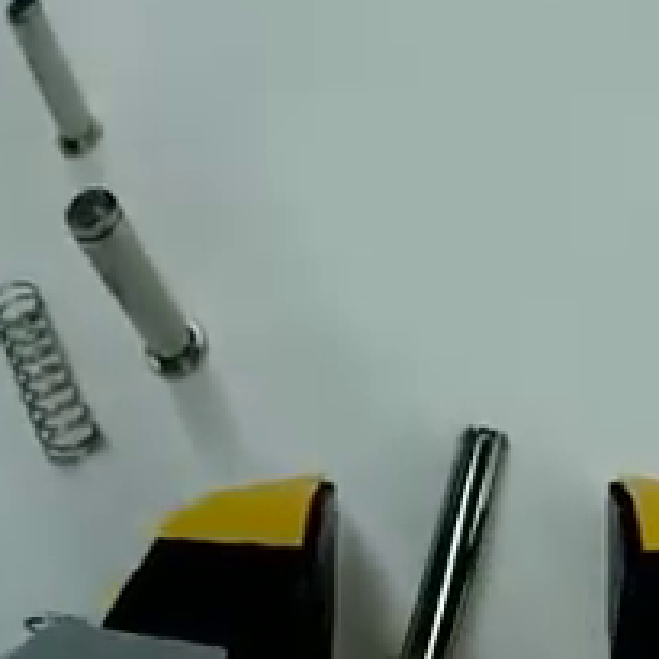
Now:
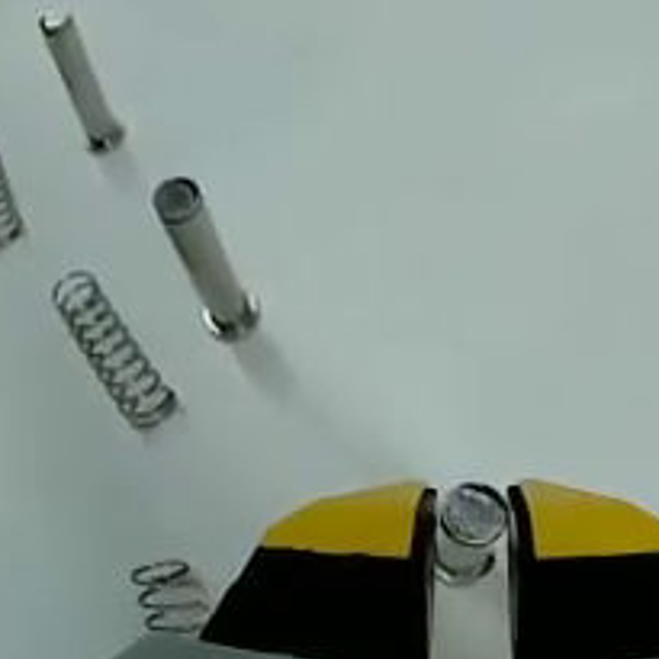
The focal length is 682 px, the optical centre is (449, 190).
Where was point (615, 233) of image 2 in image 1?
[631, 290]
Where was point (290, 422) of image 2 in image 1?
[219, 479]
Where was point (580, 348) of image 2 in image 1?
[571, 428]
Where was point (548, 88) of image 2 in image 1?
[572, 115]
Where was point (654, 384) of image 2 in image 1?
[656, 478]
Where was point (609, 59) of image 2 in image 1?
[646, 86]
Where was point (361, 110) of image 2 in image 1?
[356, 127]
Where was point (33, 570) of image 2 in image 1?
out of view
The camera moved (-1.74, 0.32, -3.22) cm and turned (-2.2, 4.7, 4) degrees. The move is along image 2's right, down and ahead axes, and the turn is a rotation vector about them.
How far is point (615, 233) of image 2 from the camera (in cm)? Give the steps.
Match in image 1: (631, 290)
Lens distortion: too large to triangulate
Estimated depth ≈ 21.5 cm
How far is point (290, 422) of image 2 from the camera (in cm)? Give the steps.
Match in image 1: (219, 479)
Lens distortion: too large to triangulate
Estimated depth ≈ 17.1 cm
